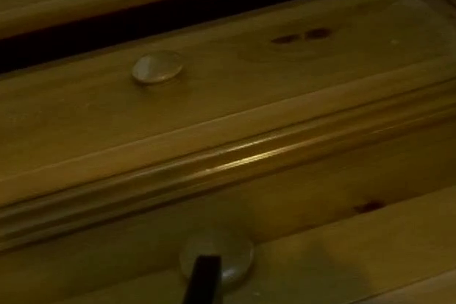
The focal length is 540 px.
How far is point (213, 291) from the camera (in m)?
0.135
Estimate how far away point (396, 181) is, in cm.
37.0
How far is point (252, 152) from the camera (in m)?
0.394
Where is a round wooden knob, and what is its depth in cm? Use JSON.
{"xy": [157, 68], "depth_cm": 45.7}
